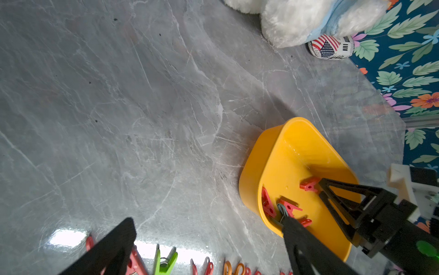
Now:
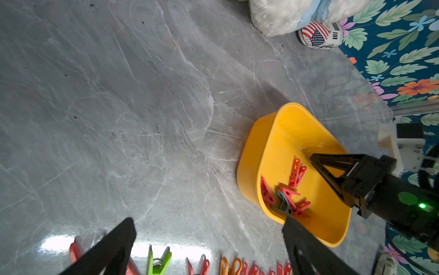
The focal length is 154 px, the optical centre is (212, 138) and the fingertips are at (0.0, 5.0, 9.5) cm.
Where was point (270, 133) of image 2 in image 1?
[274, 146]
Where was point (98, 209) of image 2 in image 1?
[112, 206]
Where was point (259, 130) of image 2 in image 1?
[264, 142]
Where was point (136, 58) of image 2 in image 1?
[152, 67]
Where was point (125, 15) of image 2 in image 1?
[144, 28]
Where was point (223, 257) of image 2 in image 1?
[227, 261]
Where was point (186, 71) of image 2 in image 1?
[198, 80]
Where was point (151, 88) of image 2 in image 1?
[165, 95]
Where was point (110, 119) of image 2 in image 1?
[126, 124]
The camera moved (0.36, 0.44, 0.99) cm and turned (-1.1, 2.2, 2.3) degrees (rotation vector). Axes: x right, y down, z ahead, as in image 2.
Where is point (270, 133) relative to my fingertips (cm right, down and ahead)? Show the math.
In image 1: (274, 146)
Lens distortion: small
Without the rotation = (274, 146) rotated by (1.1, -2.2, -2.3) degrees = (267, 141)
Parallax in y = 141 - 133 = 8 px, too small to triangulate
Depth by eye ≈ 20.4 cm
Right of the camera ≈ 7.6 cm
Down from the camera ≈ -0.5 cm
Offset = (right, down, depth) - fingertips = (7.6, -0.5, 20.4) - (0.0, 5.0, 9.5) = (7.6, -5.5, 10.9) cm
Between the fingers? no
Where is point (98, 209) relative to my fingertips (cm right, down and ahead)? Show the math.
In image 1: (112, 206)
Lens distortion: small
Without the rotation = (112, 206) rotated by (1.1, -2.2, -2.3) degrees = (107, 208)
Parallax in x = 107 - 98 = 9 px, too small to triangulate
Depth by eye ≈ 17.2 cm
Right of the camera ≈ -12.8 cm
Down from the camera ≈ 7.4 cm
Offset = (right, down, depth) - fingertips = (-12.8, 7.4, 17.2) - (0.0, 5.0, 9.5) = (-12.8, 2.4, 7.7) cm
Between the fingers? no
